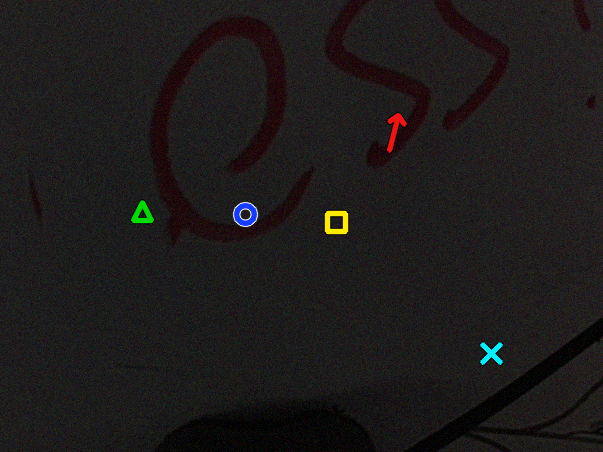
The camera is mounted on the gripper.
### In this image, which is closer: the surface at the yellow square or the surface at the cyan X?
surface at the yellow square

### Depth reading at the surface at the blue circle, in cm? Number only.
7.8

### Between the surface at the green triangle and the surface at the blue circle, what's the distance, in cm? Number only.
1.4

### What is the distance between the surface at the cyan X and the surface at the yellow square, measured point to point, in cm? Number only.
4.8

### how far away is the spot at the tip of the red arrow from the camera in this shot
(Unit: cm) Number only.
8.1

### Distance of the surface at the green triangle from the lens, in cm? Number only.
7.2

